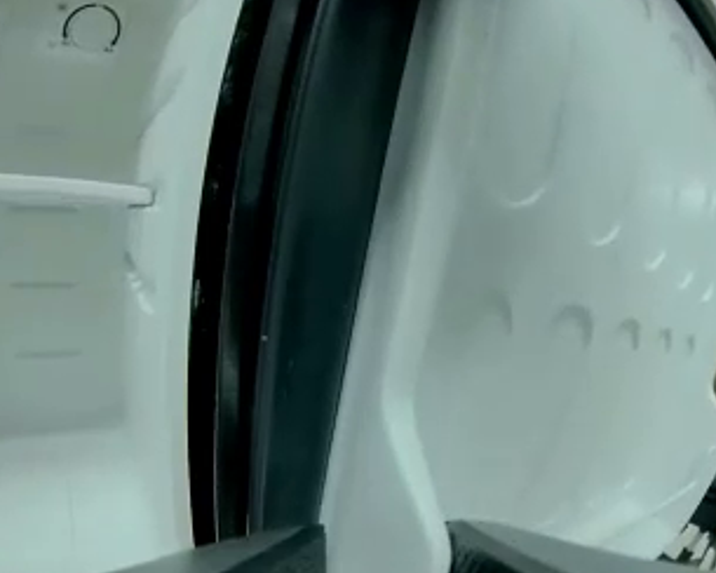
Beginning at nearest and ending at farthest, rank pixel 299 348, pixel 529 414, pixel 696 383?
pixel 299 348
pixel 529 414
pixel 696 383

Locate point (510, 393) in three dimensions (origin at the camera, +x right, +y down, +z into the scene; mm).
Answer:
(68, 47, 145)

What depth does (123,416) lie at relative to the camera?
28.3 cm

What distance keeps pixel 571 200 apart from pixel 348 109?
4.08 inches

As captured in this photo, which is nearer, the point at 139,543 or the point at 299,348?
the point at 299,348

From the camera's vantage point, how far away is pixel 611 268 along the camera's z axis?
0.157m

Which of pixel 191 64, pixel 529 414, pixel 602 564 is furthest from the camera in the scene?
pixel 529 414

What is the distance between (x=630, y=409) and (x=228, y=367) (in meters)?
0.258

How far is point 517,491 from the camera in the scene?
0.168 metres

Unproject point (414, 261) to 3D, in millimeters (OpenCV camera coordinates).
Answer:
(14, -6, 91)

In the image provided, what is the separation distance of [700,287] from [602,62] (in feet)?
0.678

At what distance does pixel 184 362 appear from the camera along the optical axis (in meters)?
0.132

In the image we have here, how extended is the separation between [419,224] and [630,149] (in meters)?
0.141

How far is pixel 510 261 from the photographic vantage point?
0.129 meters

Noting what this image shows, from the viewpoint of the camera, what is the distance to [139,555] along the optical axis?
162mm

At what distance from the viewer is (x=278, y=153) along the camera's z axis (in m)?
0.087

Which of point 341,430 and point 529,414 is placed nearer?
point 341,430

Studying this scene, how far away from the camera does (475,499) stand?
154mm

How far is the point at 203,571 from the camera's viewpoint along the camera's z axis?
0.199 feet

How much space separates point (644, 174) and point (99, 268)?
0.382 meters

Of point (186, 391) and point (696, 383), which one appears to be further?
point (696, 383)

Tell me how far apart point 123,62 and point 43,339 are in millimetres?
225

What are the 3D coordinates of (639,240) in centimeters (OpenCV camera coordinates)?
(15.2, -3.0, 16.3)
